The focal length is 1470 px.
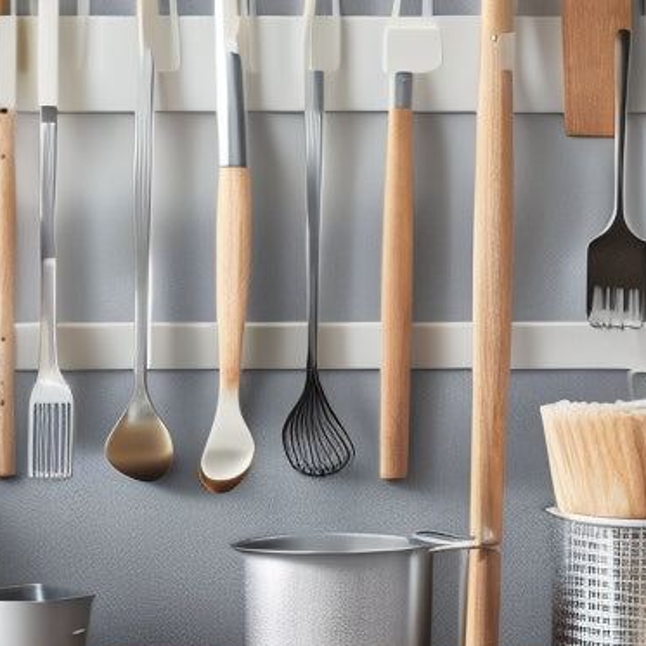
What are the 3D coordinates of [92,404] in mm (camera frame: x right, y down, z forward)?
(-245, 86, 1550)

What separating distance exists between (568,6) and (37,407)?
0.70 m

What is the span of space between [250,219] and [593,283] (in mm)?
368

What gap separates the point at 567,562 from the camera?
4.37 ft

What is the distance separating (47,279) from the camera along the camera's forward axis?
151 centimetres

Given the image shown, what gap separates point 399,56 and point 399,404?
364mm

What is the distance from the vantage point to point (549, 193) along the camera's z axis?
1574 mm

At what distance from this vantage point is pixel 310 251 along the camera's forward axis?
1.53 meters

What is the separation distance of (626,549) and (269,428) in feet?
1.39

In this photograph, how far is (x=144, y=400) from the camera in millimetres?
1527

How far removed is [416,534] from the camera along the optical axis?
140cm

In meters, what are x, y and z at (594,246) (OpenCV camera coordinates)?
(0.29, -0.08, 1.56)

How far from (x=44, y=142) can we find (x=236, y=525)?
45cm

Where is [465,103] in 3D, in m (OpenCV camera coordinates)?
(0.15, -0.23, 1.56)

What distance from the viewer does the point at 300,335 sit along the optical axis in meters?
1.55

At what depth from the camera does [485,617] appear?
1.31 metres

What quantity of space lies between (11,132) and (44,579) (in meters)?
0.47

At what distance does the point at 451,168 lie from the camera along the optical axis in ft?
5.15
